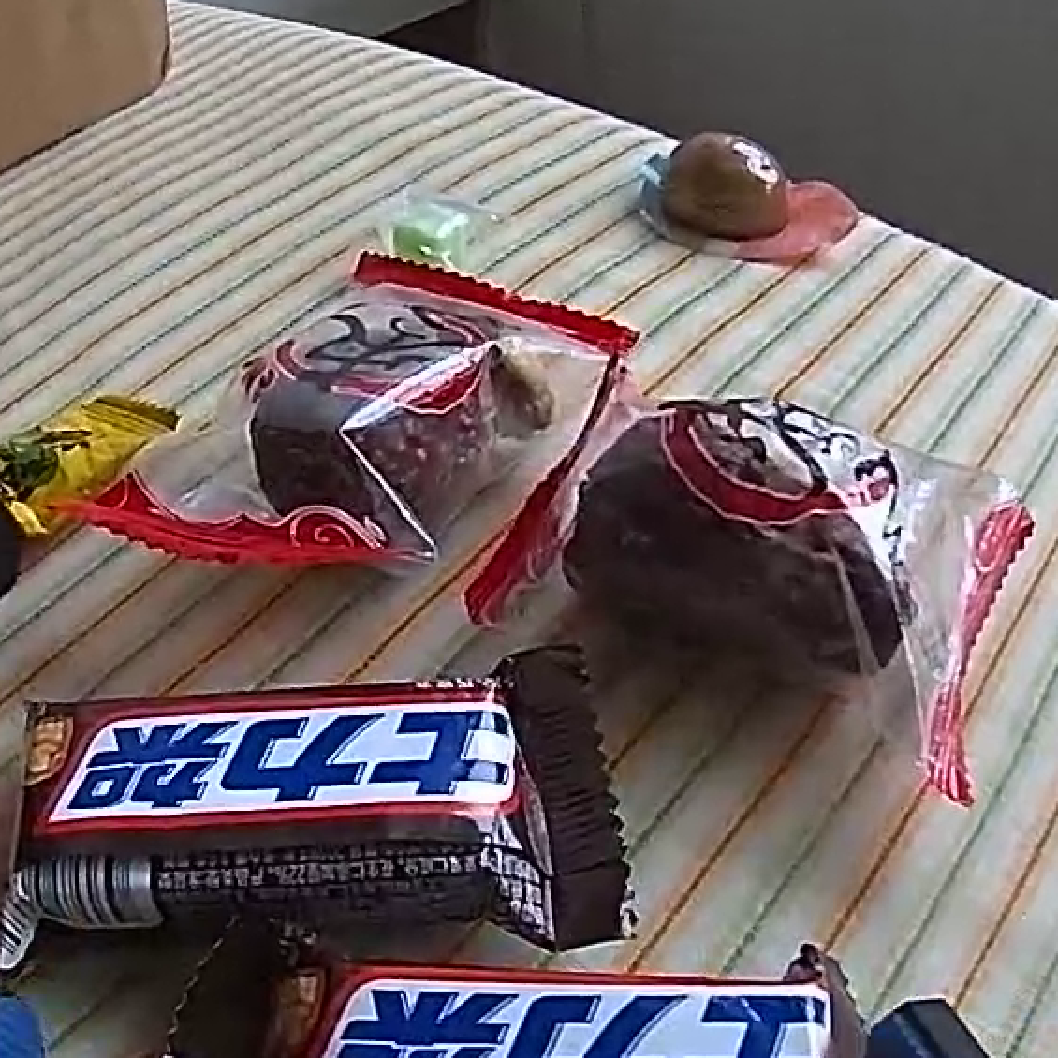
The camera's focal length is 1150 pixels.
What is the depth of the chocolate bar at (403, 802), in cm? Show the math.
Real size: about 7.0 cm
Opposite edges: (21, 817), (611, 795)
Apparent size = sqrt((611 - 21)^2 + (817 - 795)^2) = 590 px
Depth = focal length * real size / apparent size = 1150 * 7.0 / 590 = 13.6 cm
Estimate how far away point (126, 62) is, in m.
0.275
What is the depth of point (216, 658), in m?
0.168
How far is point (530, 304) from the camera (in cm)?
19.2
